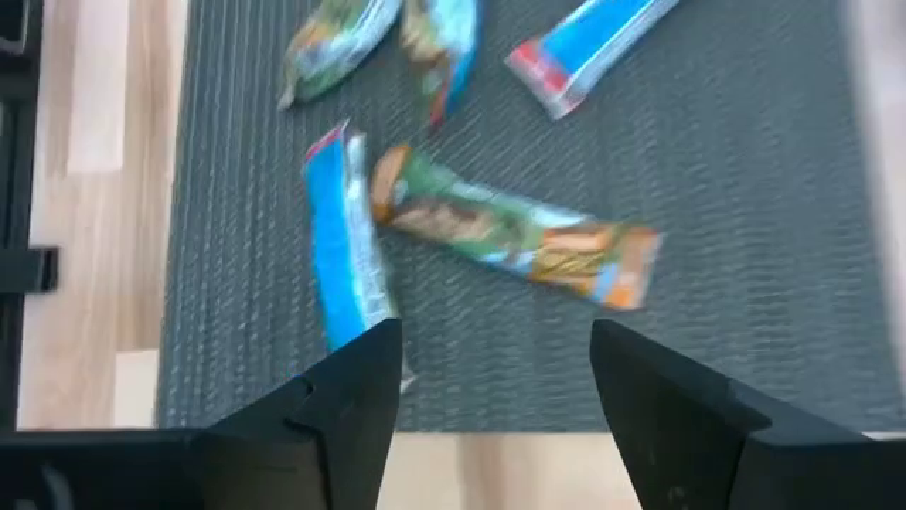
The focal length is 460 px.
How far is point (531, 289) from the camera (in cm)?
22.4
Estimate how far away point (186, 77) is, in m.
0.256
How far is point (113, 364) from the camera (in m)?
0.237
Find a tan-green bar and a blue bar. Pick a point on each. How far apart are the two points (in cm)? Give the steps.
Tan-green bar: at (517, 233), depth: about 21.2 cm
Blue bar: at (344, 255), depth: about 21.1 cm
Difference across the image: about 8.0 cm
Depth difference = 21.2 - 21.1 = 0.1 cm
Total distance = sqrt(difference across the image^2 + depth difference^2) = sqrt(8.0^2 + 0.1^2) = 8.0 cm
